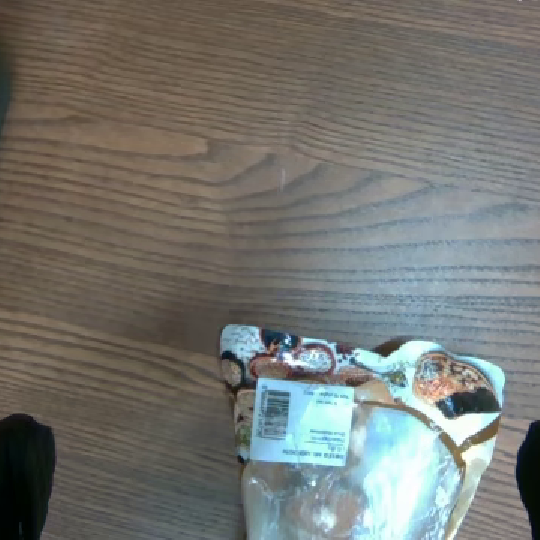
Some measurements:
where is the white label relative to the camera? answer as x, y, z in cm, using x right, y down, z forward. [1.0, 6.9, 24.2]
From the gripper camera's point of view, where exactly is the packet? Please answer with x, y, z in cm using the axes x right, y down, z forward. [4.2, 7.8, 24.6]
